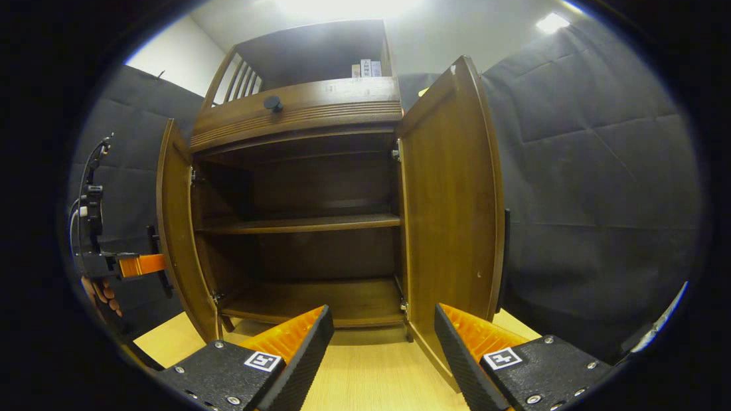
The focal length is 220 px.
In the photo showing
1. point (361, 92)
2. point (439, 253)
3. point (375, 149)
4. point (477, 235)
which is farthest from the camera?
point (375, 149)

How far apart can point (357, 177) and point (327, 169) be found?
115 mm

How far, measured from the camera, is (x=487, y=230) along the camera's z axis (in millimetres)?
174

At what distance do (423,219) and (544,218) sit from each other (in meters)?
0.798

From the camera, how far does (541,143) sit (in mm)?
734

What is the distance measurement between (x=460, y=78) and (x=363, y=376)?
602 millimetres

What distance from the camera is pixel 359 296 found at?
631mm

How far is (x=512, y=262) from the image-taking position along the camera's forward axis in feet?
2.886

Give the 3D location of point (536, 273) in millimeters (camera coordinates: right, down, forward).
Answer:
(788, 353, 720)

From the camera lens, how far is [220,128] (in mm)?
419

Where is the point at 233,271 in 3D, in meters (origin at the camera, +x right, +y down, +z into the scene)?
(-0.441, 0.240, 0.582)

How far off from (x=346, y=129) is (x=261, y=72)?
819 mm

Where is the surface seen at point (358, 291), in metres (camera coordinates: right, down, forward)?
(-0.029, 0.328, 0.676)

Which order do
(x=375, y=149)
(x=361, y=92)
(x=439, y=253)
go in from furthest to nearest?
(x=375, y=149) → (x=361, y=92) → (x=439, y=253)

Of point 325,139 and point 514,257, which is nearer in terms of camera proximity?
point 325,139

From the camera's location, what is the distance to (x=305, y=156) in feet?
2.410

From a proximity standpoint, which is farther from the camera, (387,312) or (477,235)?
(387,312)

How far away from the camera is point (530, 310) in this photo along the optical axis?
2.250ft

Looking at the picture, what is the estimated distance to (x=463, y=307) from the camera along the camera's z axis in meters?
0.211

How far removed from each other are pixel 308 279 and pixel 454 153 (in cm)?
77.8

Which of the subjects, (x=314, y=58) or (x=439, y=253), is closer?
(x=439, y=253)

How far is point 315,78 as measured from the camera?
835mm

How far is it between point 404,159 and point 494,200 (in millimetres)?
300
